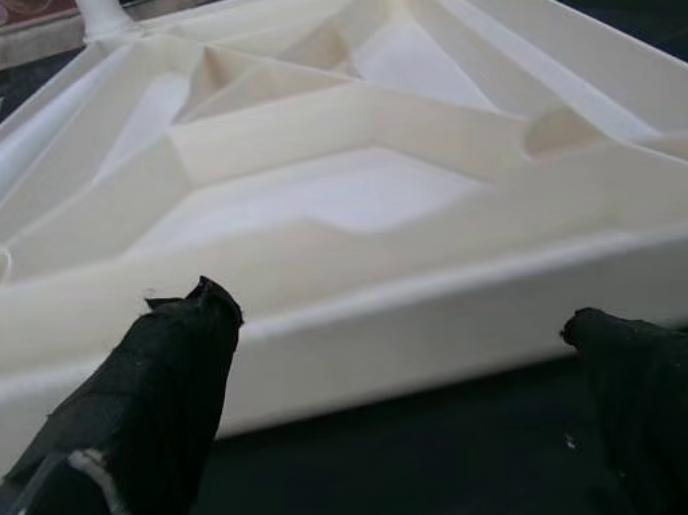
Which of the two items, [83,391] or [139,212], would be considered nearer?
[83,391]

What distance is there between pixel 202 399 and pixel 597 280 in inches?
3.56

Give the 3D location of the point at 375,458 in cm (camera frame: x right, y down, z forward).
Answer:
(0.8, 5.0, 13.6)

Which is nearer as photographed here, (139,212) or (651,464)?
(651,464)

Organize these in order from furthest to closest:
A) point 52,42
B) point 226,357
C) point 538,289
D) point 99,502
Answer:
point 52,42 → point 538,289 → point 226,357 → point 99,502

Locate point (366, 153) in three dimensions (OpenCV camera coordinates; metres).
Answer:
(0.010, -0.048, 0.249)

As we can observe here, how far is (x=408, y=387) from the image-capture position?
0.471ft

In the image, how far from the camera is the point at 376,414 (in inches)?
5.69

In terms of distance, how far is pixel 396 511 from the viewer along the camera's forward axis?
0.125 m

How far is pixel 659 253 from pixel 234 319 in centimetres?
9.3

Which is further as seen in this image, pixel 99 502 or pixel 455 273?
pixel 455 273

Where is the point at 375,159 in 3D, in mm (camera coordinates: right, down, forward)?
(14, -43, 242)

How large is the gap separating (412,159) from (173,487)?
0.609 feet

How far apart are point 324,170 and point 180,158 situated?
0.066 m

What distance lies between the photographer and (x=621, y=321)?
8.6 cm

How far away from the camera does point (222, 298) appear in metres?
0.098

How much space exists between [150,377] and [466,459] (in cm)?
8.8

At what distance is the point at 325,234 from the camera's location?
142mm

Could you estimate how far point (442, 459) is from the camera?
13.2 cm

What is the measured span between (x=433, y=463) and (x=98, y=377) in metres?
0.088

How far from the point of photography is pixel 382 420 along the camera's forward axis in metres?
0.143

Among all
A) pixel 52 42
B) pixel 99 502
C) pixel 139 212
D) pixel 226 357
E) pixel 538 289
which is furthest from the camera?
pixel 52 42

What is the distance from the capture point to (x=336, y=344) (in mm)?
132
